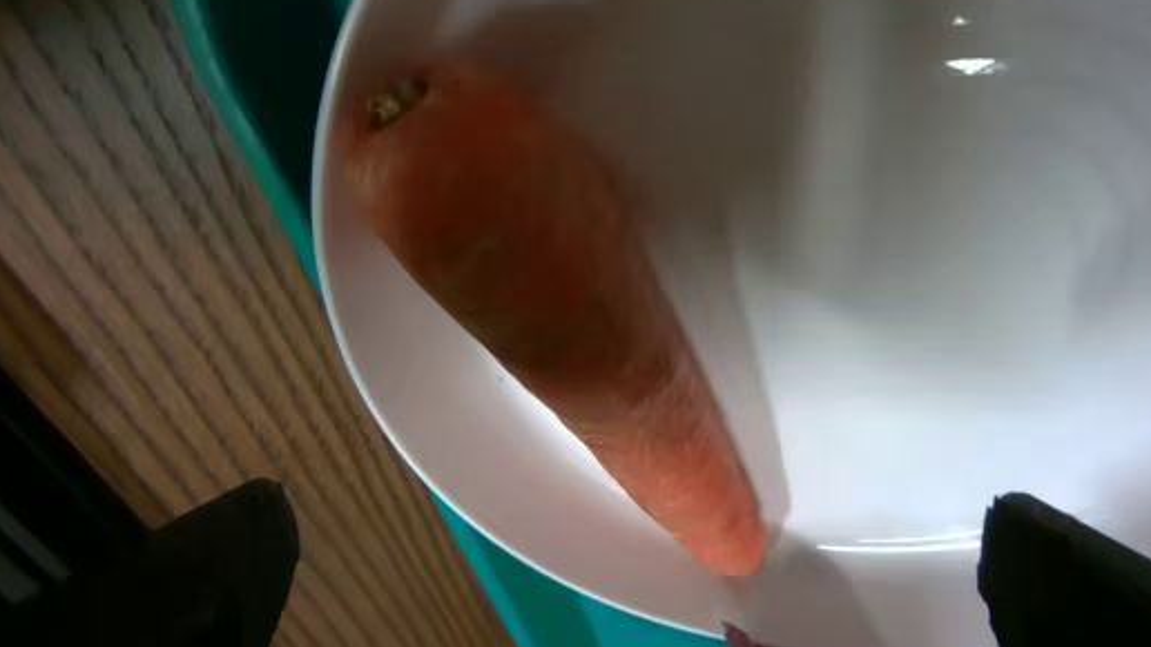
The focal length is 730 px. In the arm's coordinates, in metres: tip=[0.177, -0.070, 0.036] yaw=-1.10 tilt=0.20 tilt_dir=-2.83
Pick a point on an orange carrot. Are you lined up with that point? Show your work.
Orange carrot: at (482, 186)
Where the gripper would land: (637, 421)
Offset right in the image ≈ -0.017 m
Offset up in the image ≈ 0.041 m
Image right, in the arm's axes = (cos(yaw), sin(yaw)) = (cos(-1.10), sin(-1.10)) = (0.454, -0.891)
Image up, in the arm's axes = (-sin(yaw), cos(yaw)) = (0.891, 0.454)
Move = offset right · image right + offset up · image up = -0.017 · (0.454, -0.891) + 0.041 · (0.891, 0.454) = (0.029, 0.034) m
Target = tip + move = (0.177, -0.070) + (0.029, 0.034) = (0.206, -0.036) m
Length of the move = √(0.029² + 0.034²) = 0.045 m
Lined up (within 0.02 m)? 0.045 ≥ 0.02, so no
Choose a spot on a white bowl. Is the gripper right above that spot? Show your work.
White bowl: at (958, 85)
Where the gripper would land: (637, 421)
Offset right in the image ≈ 0.043 m
Offset up in the image ≈ 0.043 m
Image right, in the arm's axes = (cos(yaw), sin(yaw)) = (cos(-1.10), sin(-1.10)) = (0.454, -0.891)
Image up, in the arm's axes = (-sin(yaw), cos(yaw)) = (0.891, 0.454)
Move = offset right · image right + offset up · image up = 0.043 · (0.454, -0.891) + 0.043 · (0.891, 0.454) = (0.058, -0.019) m
Target = tip + move = (0.177, -0.070) + (0.058, -0.019) = (0.235, -0.089) m
Length of the move = √(0.058² + (-0.019)²) = 0.061 m
Lined up (within 0.02 m)? 0.061 ≥ 0.02, so no
